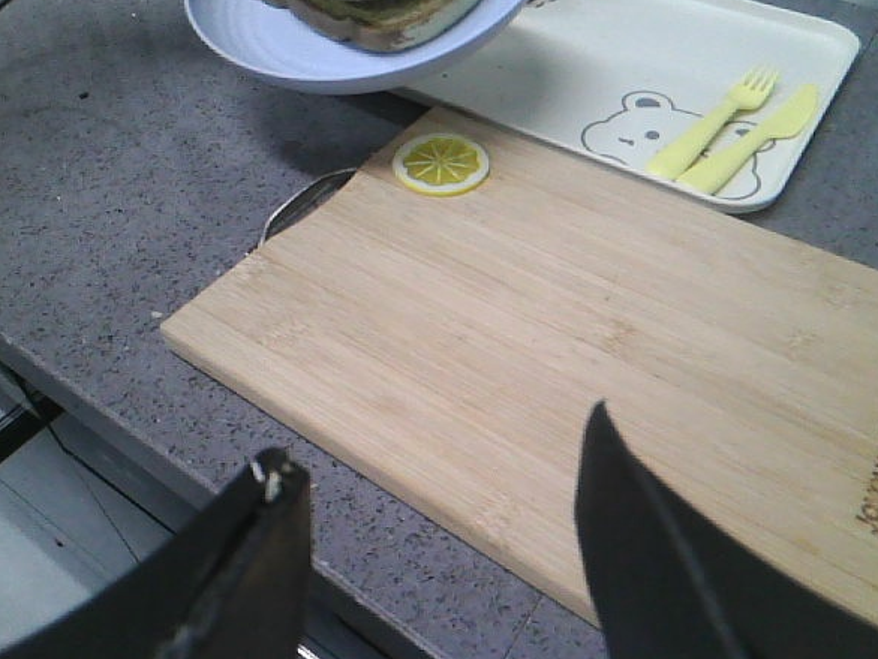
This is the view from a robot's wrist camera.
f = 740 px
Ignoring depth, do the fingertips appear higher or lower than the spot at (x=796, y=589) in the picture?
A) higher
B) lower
A) higher
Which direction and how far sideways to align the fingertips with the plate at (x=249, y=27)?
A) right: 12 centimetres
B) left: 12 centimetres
B) left: 12 centimetres
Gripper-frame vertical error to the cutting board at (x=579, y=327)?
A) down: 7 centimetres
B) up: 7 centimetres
A) down: 7 centimetres
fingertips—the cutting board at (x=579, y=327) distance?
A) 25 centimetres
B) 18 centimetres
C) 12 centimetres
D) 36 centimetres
A) 25 centimetres
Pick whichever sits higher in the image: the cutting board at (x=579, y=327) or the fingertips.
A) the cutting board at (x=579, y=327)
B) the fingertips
A) the cutting board at (x=579, y=327)
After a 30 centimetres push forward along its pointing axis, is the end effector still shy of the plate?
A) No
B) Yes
B) Yes
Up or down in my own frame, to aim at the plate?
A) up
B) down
A) up
